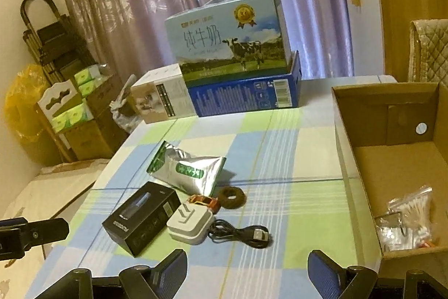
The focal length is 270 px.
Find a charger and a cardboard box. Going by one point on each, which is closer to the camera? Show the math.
Charger: at (188, 225), depth ≈ 40.6 cm
Cardboard box: at (234, 39), depth ≈ 56.5 cm
Compare the depths: 40.6 < 56.5
Closer: charger
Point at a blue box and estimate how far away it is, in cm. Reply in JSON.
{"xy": [261, 93], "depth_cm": 64.8}
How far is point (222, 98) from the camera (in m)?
0.681
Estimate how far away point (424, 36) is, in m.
0.540
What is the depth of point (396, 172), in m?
0.421
